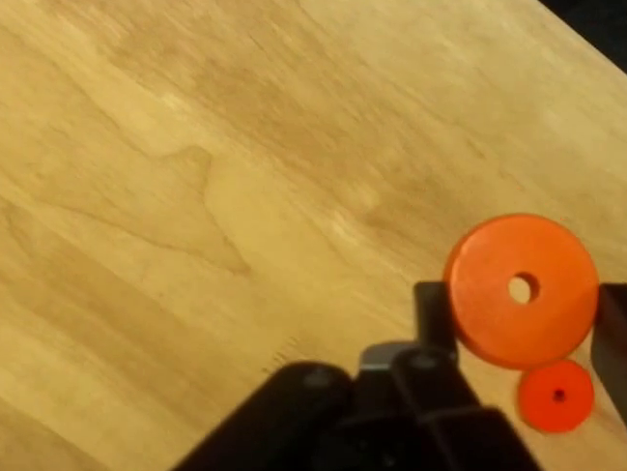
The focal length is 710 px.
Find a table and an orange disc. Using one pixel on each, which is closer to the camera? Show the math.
Table: pixel (138, 88), depth ≈ 32.3 cm
Orange disc: pixel (518, 321), depth ≈ 16.0 cm
Compare the depths: 16.0 < 32.3
Answer: orange disc
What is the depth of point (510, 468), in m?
0.090
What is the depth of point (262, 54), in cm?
32.8
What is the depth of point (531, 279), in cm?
16.4
